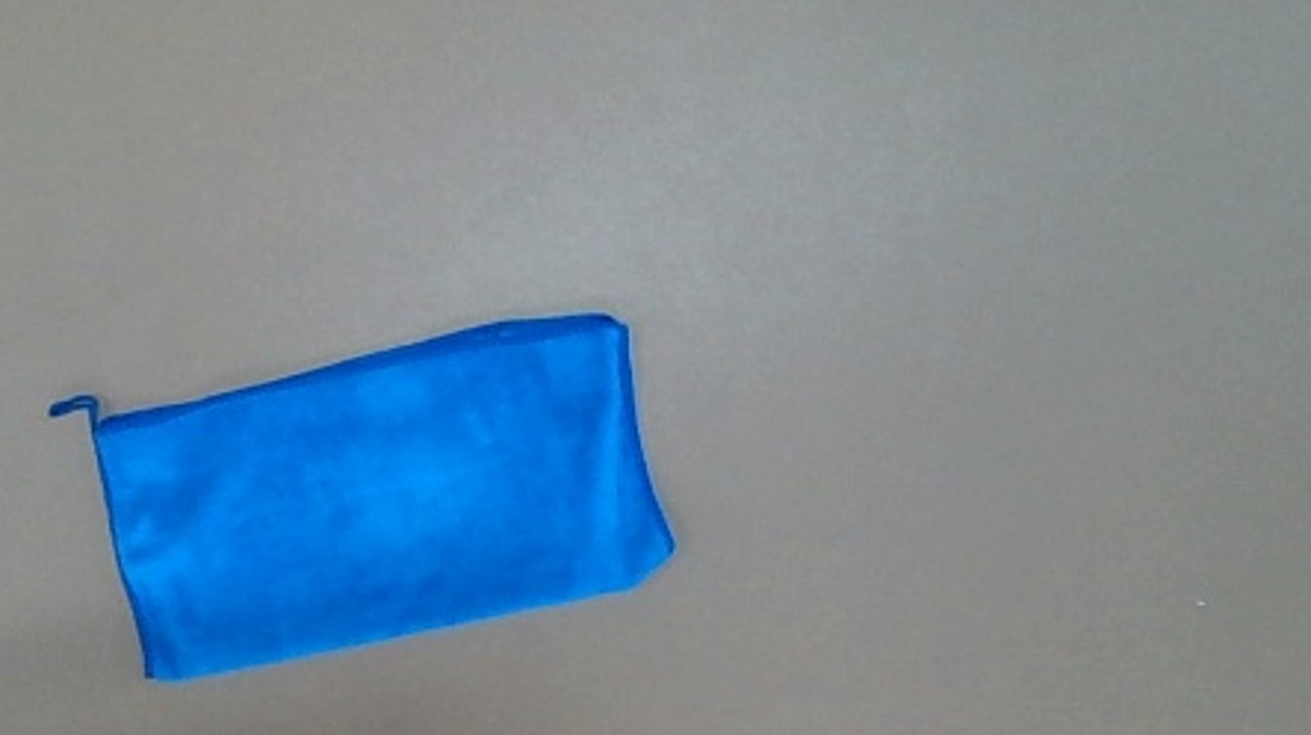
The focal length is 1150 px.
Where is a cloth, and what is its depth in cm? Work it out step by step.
Pixel: (438, 482)
Endpoints: (113, 541), (637, 436)
Size in pixels = sqrt((637 - 113)^2 + (541 - 436)^2) = 534 px
True size ≈ 28.7 cm
Distance from the camera = focal length * true size / size in pixels = 1150 * 28.7 / 534 = 61.8 cm
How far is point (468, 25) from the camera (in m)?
0.582
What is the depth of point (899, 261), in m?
0.599
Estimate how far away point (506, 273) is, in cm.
60.0
